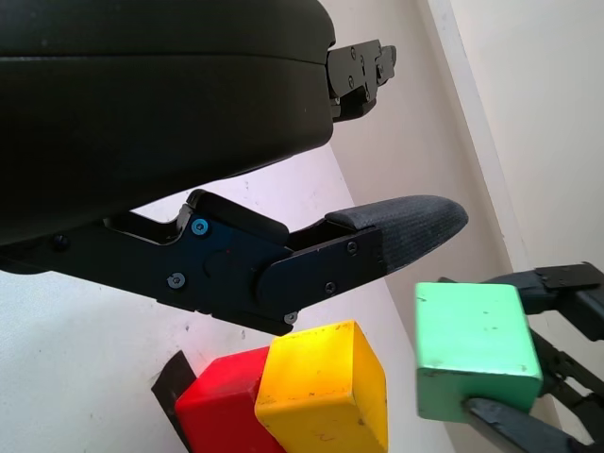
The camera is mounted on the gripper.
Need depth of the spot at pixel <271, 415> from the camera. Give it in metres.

I'd estimate 0.141 meters.

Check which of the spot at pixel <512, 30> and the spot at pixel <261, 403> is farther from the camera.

The spot at pixel <512, 30>.

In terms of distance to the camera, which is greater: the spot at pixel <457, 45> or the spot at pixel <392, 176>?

The spot at pixel <392, 176>, I'd say.

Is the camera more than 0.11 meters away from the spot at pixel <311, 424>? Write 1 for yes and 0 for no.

1

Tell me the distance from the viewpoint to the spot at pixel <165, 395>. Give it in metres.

Maybe 0.158 meters.

